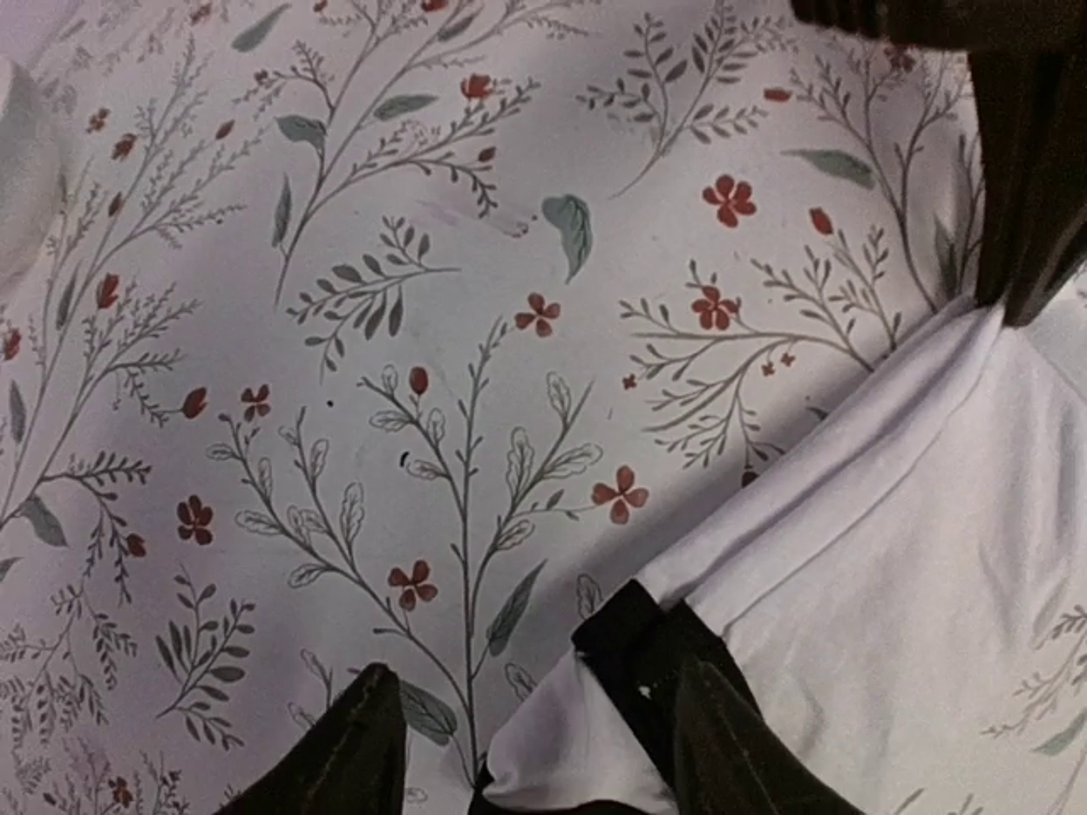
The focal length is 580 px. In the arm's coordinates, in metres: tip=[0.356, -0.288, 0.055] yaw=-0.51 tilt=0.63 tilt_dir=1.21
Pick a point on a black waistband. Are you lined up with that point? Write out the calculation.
Black waistband: at (654, 646)
Spot straight below the gripper: (557, 646)
Offset right in the image ≈ 0.023 m
Offset up in the image ≈ 0.002 m
Image right, in the arm's axes = (cos(yaw), sin(yaw)) = (cos(-0.51), sin(-0.51)) = (0.873, -0.488)
Image up, in the arm's axes = (-sin(yaw), cos(yaw)) = (0.488, 0.873)
Move = offset right * image right + offset up * image up = 0.023 * (0.873, -0.488) + 0.002 * (0.488, 0.873) = (0.021, -0.009) m
New position = tip + move = (0.356, -0.288) + (0.021, -0.009) = (0.377, -0.297) m
Distance to move = sqrt(0.021^2 + (-0.009)^2) = 0.023 m
Lined up (within 0.02 m)? 0.023 >= 0.02, so no
